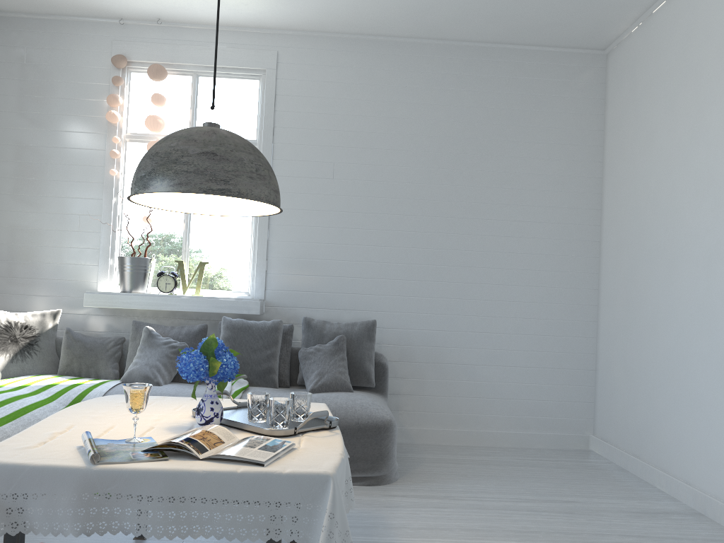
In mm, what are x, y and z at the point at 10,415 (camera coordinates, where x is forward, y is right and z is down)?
(3603, -2018, 762)

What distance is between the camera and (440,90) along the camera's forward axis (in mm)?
5767

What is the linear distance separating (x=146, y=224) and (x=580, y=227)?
13.0 ft

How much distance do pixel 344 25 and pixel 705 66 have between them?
2914 mm

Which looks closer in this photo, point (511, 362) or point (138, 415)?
point (138, 415)

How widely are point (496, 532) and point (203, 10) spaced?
15.4ft

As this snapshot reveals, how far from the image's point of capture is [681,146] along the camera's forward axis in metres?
4.46

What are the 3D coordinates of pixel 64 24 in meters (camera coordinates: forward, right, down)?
(5.64, -2.68, -2.33)

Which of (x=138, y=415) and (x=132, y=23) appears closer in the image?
(x=138, y=415)

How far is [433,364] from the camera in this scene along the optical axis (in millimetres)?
5688

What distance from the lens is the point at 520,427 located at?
5.70 meters

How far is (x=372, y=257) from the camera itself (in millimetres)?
5697

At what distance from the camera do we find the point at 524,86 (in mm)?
5804

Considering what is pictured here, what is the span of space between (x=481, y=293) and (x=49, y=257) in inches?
153

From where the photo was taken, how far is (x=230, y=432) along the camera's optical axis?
225 centimetres

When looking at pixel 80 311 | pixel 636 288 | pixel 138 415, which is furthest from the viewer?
pixel 80 311

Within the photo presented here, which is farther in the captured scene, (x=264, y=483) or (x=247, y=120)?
(x=247, y=120)

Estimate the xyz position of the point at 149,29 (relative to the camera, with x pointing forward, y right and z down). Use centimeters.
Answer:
(567, -192, -229)

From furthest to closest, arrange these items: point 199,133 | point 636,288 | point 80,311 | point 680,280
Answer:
point 80,311, point 636,288, point 680,280, point 199,133

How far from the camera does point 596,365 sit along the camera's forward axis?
5.73 meters

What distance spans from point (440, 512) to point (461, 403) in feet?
6.60

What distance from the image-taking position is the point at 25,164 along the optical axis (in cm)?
559

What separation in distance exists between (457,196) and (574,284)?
135 centimetres
